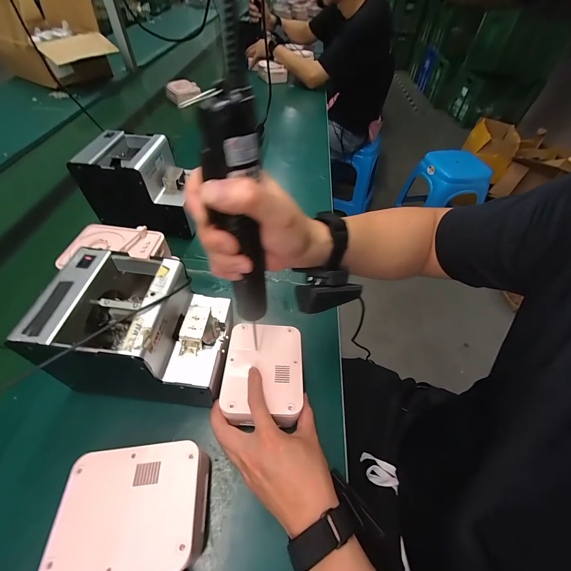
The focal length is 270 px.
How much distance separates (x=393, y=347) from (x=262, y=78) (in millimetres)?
1351

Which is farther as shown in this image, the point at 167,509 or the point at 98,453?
the point at 98,453

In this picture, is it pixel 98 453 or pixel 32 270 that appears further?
pixel 32 270

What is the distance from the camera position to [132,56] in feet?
3.860

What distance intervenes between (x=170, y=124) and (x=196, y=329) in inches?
45.96

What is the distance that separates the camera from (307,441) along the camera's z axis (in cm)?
29.3

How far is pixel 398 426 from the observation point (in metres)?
0.446

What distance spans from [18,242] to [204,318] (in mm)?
446

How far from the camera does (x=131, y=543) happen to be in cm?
23.9

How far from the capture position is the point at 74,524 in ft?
0.814

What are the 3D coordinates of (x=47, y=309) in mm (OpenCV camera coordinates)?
(-235, 24, 270)

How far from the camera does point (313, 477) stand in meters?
0.265

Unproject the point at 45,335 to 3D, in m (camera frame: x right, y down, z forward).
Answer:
(-0.222, 0.046, 0.252)

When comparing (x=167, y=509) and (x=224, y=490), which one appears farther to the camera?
(x=224, y=490)

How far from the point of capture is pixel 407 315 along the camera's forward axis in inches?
51.71

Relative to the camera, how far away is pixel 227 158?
0.174m

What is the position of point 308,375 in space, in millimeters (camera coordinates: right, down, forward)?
(33, 132, 399)

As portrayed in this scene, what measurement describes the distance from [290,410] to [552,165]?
2159 mm

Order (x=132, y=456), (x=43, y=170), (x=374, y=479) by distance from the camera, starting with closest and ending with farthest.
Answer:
(x=132, y=456)
(x=374, y=479)
(x=43, y=170)

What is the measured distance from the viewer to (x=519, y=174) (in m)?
1.654

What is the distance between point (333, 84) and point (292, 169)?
2.598 ft

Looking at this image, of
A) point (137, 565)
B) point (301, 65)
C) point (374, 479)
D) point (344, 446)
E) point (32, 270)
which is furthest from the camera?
point (301, 65)

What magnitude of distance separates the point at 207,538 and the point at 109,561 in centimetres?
9.3
